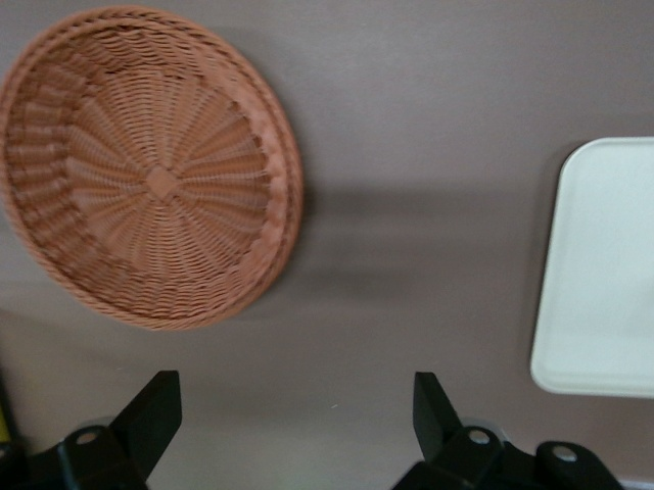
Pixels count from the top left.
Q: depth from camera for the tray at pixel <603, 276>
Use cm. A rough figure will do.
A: 39 centimeters, roughly.
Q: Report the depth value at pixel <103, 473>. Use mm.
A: 86 millimeters or so.
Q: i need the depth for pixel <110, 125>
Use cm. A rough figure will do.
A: Estimated at 39 centimeters.
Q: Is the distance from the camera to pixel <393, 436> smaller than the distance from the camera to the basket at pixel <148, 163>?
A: No
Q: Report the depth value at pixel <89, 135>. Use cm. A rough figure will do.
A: Roughly 40 centimeters.
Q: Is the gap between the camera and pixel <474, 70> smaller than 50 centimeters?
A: Yes
